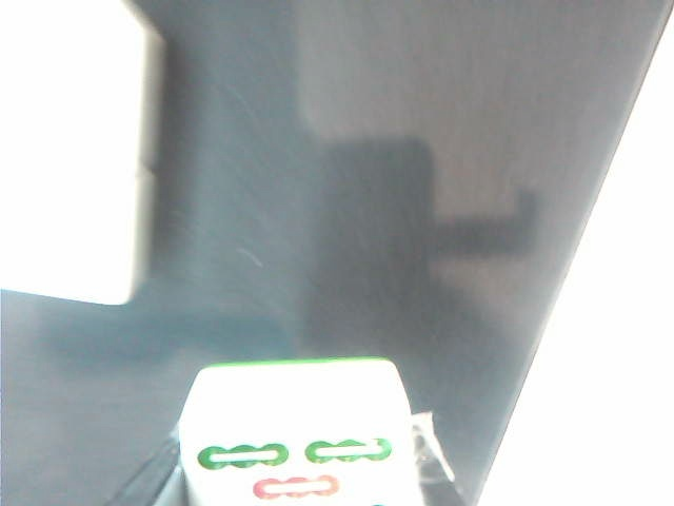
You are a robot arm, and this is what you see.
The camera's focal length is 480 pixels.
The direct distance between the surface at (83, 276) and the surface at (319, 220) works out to 6 cm.
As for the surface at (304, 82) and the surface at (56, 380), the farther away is the surface at (56, 380).
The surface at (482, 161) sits 14 cm from the camera.
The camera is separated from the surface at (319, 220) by 14 cm.
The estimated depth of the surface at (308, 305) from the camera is 15 cm.
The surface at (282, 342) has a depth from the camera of 15 cm.
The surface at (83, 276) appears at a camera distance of 12 cm.
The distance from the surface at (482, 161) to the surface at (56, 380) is 14 cm.
